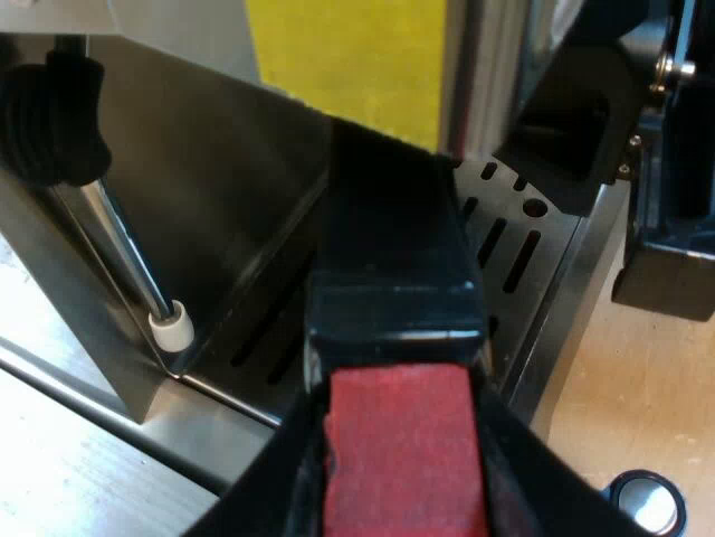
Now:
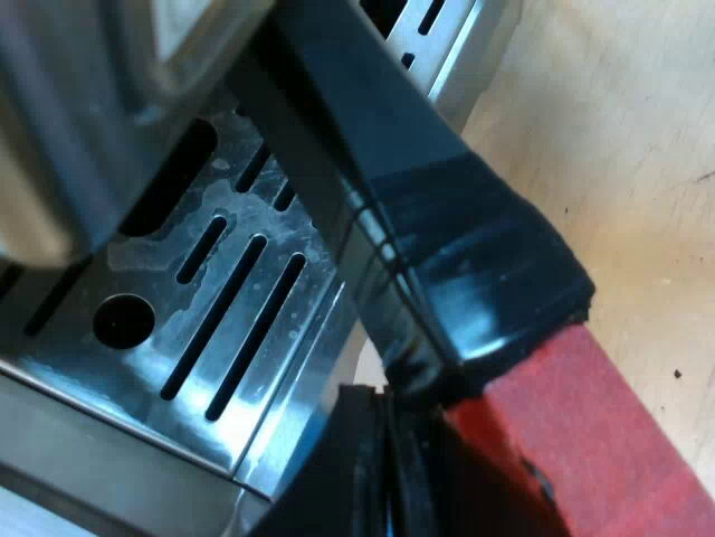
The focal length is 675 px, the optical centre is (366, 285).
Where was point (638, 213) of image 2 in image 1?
out of view
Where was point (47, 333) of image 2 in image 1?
[286, 384]
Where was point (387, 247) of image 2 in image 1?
moved
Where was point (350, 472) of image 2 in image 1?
on the gripper
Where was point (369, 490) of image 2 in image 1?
on the gripper
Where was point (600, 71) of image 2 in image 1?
out of view
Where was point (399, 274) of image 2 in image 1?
moved
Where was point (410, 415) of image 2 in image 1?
on the gripper
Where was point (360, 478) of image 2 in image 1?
on the gripper
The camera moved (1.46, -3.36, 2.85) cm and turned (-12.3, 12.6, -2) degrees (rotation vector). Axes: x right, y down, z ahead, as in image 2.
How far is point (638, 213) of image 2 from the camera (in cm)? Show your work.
Match in image 1: out of view, so can't triangulate
Estimated depth ≈ 35.4 cm
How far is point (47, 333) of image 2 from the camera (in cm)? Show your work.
Match in image 1: (286, 384)
Lens distortion: small
Without the rotation = (286, 384) rotated by (12.3, -12.6, 2) degrees = (129, 233)
Disparity in y = 233 − 333 = -100 px
Pixels from centre = 233 − 285 = -52 px
Depth = (focal length × move down − pixels from centre × move ahead) ÷ disparity = (675 × (-3.36) − (-52) × 2.85) ÷ (-100) = (-2268 − (-148.2)) ÷ (-100) = -2119.8 ÷ (-100) = 21.2 cm
